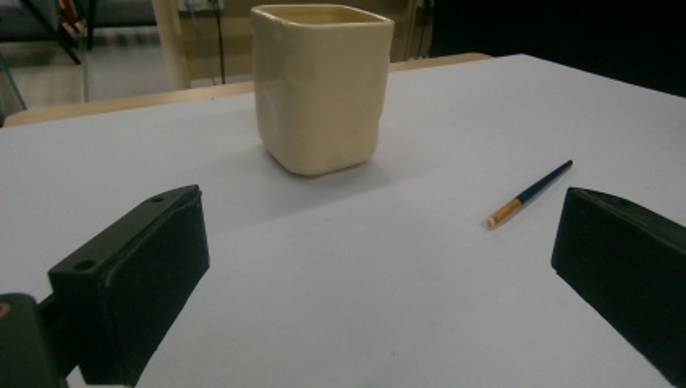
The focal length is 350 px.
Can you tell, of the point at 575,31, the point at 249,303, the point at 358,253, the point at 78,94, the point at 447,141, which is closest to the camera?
the point at 249,303

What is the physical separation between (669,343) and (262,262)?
0.569 ft

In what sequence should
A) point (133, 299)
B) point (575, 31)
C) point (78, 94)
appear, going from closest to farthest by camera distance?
point (133, 299), point (575, 31), point (78, 94)

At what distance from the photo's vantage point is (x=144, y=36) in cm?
345.0

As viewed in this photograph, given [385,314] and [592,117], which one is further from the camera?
[592,117]

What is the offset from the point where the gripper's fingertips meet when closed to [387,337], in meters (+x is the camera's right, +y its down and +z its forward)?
(0.011, 0.067, 0.056)

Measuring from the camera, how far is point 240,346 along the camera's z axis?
159 millimetres

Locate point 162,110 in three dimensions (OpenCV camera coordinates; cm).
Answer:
(-18.9, -8.8, 36.7)

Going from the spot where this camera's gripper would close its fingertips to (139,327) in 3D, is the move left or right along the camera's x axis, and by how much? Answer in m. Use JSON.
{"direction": "left", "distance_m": 0.047}

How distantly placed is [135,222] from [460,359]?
14.9 cm

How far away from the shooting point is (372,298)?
0.186m

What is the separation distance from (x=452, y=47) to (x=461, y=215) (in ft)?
4.889

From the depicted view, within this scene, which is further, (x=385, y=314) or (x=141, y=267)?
(x=385, y=314)

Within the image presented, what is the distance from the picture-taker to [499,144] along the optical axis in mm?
350

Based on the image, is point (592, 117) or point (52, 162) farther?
point (592, 117)

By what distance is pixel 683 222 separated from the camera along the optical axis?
262mm

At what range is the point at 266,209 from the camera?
0.789ft

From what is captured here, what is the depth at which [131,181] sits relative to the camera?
0.844 ft

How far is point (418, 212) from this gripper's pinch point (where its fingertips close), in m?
0.145

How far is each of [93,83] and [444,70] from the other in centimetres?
263.1

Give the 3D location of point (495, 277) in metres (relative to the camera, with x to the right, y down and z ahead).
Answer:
(0.089, 0.048, 0.204)

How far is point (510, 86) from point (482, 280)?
409 mm

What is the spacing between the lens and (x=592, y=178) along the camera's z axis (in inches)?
12.05

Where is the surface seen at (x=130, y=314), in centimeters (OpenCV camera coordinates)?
(-3.8, 2.1, 6.2)

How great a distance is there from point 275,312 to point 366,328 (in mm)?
46

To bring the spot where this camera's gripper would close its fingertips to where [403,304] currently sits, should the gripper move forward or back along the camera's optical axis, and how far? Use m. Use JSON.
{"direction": "forward", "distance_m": 0.073}

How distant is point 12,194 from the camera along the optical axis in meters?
0.235
